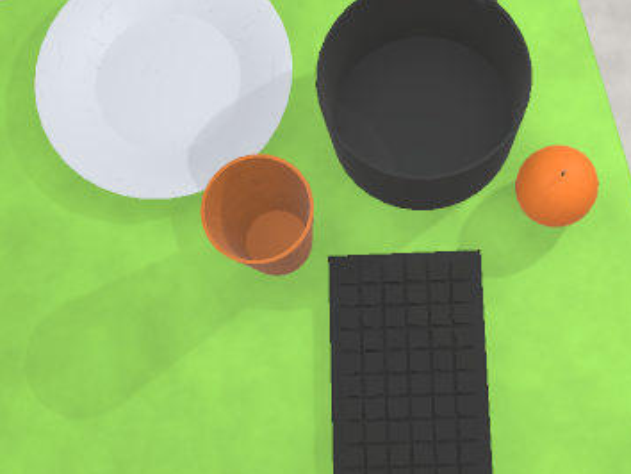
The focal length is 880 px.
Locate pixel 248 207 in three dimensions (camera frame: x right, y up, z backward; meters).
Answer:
(-0.056, 0.025, -0.758)

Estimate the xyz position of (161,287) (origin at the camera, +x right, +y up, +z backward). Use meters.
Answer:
(-0.134, -0.045, -0.780)

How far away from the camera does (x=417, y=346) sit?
72.6 cm

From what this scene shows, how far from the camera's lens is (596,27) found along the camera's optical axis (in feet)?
5.18

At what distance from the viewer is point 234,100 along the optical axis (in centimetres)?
81.2

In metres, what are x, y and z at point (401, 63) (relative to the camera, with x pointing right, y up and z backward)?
(0.078, 0.156, -0.804)

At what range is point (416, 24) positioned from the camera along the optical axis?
2.583 feet

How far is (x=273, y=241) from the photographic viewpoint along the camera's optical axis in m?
0.78

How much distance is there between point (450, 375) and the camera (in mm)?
717

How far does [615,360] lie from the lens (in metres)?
0.72

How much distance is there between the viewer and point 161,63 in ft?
2.72

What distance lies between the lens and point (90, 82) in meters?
0.83
